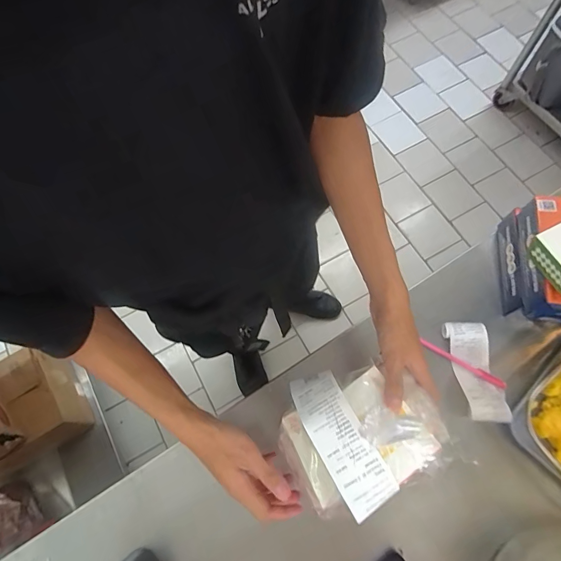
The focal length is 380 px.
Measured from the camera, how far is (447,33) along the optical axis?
185.6cm

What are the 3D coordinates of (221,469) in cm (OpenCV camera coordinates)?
(-6.7, 21.1, 42.4)

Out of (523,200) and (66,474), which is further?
(523,200)

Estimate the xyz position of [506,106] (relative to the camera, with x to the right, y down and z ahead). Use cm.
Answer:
(95.5, -73.7, 160.1)

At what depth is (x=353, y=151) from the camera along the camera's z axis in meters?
0.438

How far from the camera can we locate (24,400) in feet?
3.358

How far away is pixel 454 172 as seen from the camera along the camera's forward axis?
5.316 feet

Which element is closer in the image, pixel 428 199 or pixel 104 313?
pixel 104 313

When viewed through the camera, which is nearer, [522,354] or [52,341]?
[52,341]

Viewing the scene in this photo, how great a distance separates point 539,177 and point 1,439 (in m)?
1.998

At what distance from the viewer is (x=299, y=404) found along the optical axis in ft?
1.448

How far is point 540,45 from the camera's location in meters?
1.408

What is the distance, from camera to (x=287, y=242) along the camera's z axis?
0.465m

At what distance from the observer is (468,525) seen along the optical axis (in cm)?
57.9

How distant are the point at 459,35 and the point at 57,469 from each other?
2419 millimetres

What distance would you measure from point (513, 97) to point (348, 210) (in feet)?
5.138

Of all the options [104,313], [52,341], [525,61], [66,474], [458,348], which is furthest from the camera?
[525,61]

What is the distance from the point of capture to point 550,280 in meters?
0.498

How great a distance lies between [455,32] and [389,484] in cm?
214.6

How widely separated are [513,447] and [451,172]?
132.1 cm

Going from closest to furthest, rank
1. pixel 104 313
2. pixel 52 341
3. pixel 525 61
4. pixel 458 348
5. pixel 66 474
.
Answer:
pixel 52 341 < pixel 104 313 < pixel 458 348 < pixel 66 474 < pixel 525 61

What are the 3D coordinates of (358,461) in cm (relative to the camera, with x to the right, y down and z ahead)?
(8.2, 19.0, 39.7)

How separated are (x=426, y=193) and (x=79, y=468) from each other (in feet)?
5.233
